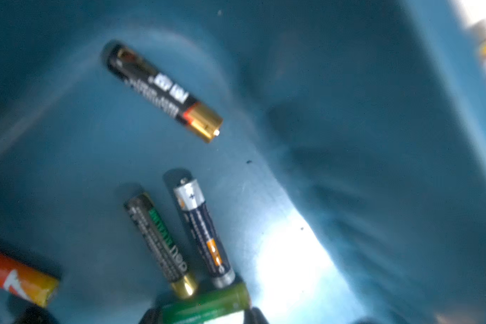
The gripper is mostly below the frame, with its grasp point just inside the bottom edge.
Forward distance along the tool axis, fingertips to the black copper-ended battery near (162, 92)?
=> 2.6 centimetres
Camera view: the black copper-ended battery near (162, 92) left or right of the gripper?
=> left
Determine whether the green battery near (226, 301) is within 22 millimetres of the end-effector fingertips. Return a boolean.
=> true
